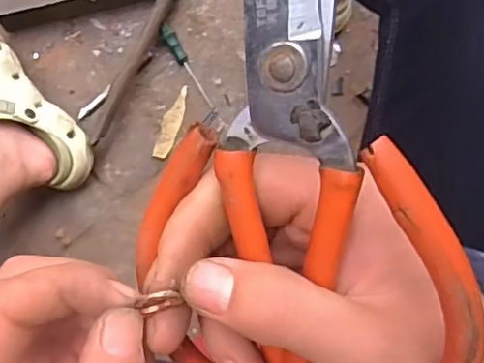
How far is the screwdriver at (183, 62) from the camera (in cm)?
78.2
